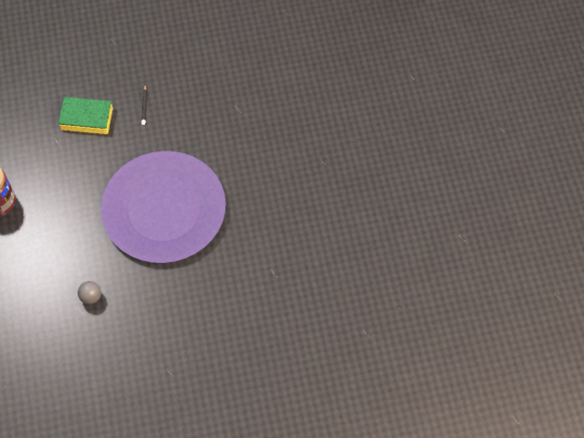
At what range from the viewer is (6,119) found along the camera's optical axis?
2.27m

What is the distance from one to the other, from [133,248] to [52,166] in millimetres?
250

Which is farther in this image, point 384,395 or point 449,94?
point 449,94

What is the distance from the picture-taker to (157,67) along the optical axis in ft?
7.62

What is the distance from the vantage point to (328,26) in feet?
7.77

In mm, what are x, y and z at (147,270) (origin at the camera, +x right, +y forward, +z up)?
(-271, 2127, -97)

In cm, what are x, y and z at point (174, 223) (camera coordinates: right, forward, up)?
(-22.4, 216.5, -0.8)

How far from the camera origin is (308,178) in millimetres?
2212

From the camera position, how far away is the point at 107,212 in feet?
7.09

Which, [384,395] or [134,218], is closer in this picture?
[384,395]

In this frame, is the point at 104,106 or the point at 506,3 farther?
the point at 506,3

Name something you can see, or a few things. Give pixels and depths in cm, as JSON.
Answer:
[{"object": "sponge", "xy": [86, 115], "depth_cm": 223.9}]

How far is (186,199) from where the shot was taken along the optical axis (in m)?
2.19

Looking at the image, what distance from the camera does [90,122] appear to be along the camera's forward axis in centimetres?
223.1

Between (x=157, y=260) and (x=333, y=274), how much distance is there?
331mm

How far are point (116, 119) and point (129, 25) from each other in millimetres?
227

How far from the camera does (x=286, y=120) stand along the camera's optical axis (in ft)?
7.44

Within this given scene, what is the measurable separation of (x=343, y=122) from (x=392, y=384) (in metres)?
0.55
